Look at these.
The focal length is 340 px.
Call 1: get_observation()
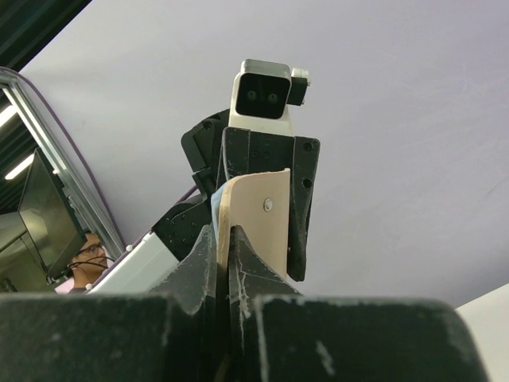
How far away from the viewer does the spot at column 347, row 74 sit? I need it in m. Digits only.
0.669
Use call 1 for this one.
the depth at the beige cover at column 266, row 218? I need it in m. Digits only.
0.161
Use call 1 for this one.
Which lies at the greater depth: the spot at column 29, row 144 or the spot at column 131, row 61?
spot at column 29, row 144
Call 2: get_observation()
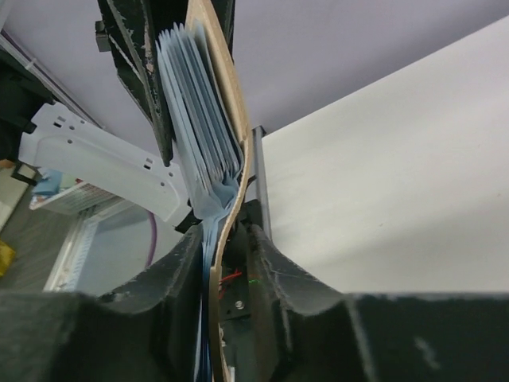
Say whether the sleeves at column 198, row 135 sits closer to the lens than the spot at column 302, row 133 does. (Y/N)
Y
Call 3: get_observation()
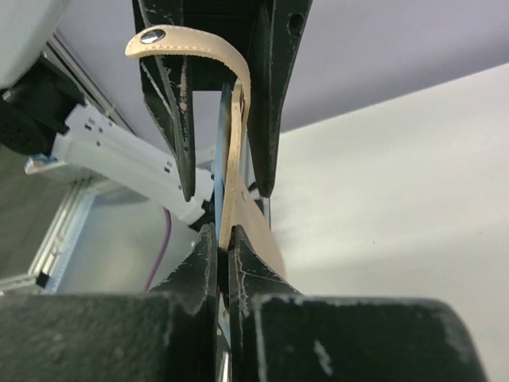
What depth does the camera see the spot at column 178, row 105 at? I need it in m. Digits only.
0.153
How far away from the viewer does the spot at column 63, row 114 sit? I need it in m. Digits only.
0.374
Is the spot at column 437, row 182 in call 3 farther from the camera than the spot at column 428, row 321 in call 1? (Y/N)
Y
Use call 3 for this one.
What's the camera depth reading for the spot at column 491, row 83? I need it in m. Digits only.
0.598
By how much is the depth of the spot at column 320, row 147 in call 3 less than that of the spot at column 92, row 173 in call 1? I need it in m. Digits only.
0.116
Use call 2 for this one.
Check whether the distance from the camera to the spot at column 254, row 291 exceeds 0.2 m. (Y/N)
N
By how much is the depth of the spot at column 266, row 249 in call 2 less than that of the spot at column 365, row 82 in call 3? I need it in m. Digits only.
0.577
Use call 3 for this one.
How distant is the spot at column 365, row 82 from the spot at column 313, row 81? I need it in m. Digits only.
0.101
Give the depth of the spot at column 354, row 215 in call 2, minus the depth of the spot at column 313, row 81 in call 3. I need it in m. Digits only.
-0.213
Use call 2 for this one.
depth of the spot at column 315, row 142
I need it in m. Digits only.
0.611
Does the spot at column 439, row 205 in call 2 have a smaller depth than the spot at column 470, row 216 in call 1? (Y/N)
Y
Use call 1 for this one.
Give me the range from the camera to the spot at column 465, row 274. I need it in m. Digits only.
0.683
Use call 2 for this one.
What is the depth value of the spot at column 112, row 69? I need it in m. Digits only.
0.629
